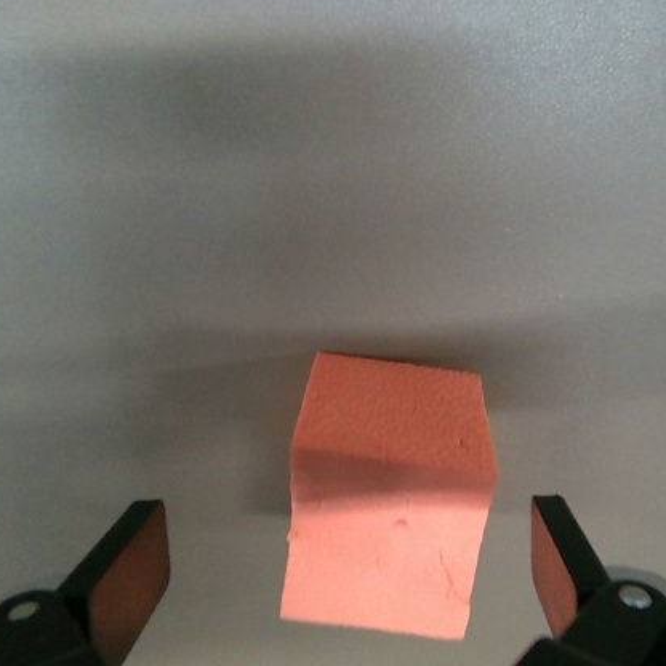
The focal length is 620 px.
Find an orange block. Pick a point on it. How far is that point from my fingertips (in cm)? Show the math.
Where the fingertips would meet: at (350, 509), depth ≈ 16.4 cm
Orange block: at (393, 449), depth ≈ 17.7 cm
Forward = object depth − fingertip depth = 17.7 − 16.4 = 1.3 cm
Right of the fingertips ≈ 1.1 cm
Down from the fingertips ≈ -1.3 cm
Total distance = √(forward² + right² + down²) = √(1.3² + 1.1² + (-1.3)²) = 2.1 cm
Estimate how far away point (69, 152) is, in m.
0.205
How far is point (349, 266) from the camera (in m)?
0.213
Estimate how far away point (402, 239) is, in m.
0.209
